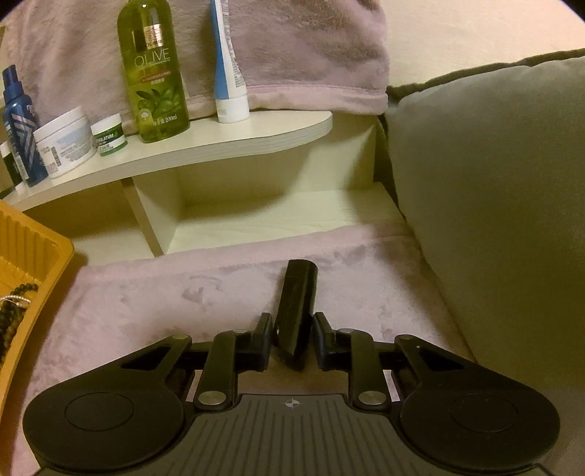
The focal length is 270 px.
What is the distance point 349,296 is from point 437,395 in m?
0.137

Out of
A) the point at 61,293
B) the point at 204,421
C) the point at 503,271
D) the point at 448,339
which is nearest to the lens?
the point at 204,421

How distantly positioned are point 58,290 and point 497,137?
0.385 meters

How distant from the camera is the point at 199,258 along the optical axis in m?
0.229

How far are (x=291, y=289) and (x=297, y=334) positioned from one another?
30 mm

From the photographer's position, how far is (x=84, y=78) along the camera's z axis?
0.178 metres

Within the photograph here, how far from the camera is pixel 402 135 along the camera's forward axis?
20.4 centimetres

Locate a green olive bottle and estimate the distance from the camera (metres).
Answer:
(153,73), 0.162 metres

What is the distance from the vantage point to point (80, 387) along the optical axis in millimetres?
48

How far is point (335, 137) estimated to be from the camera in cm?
26.3

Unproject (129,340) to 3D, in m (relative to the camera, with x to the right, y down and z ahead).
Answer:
(-0.118, 0.067, 0.170)

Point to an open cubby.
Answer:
[274, 205]

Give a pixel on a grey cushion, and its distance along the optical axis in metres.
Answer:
(493, 182), 0.115 metres

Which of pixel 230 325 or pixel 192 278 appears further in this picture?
pixel 192 278

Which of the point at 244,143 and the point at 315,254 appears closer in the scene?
the point at 244,143

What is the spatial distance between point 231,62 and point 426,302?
0.763 ft

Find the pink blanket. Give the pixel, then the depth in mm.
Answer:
[165, 293], 203 mm

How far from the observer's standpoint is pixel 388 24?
19.8cm

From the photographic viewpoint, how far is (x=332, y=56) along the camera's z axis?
0.642 feet

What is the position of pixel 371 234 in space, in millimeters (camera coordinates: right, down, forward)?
(71, -14, 232)

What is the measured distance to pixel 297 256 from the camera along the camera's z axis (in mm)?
221
